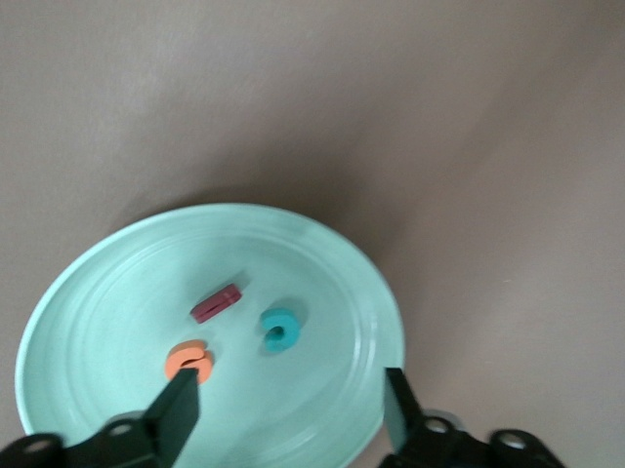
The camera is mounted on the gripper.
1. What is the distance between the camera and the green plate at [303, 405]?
Approx. 9.2 inches
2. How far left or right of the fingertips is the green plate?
0.1 inches to the right
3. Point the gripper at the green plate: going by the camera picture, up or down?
Down
